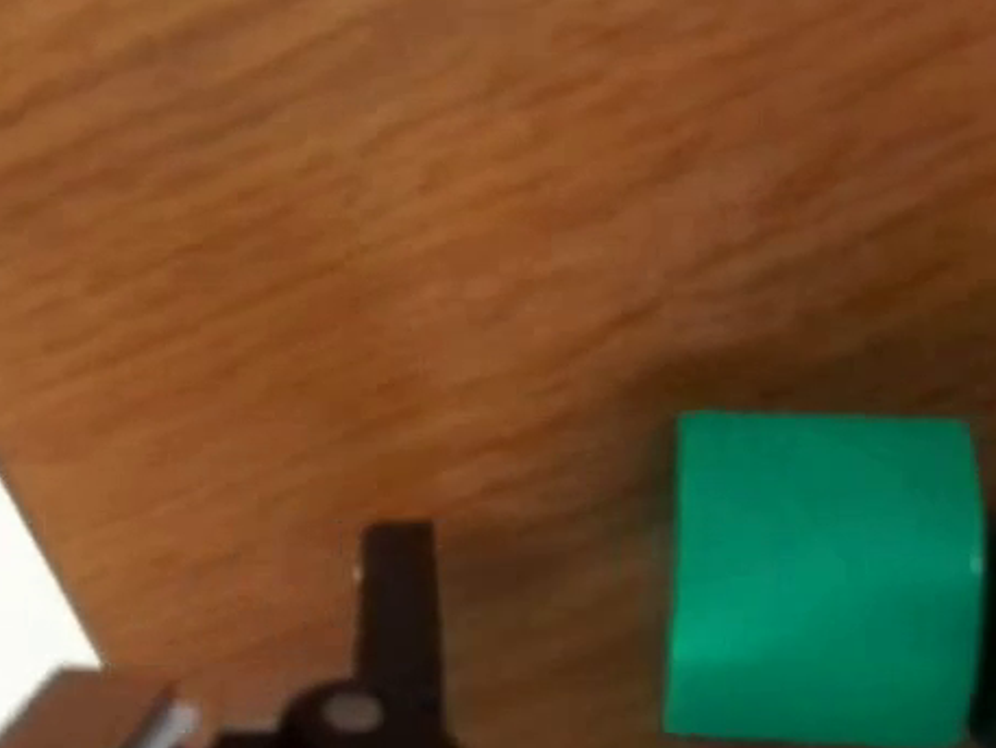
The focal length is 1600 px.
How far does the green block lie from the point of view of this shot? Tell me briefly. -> Roughly 15.2 cm.
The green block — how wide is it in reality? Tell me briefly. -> It measures about 2.9 cm.
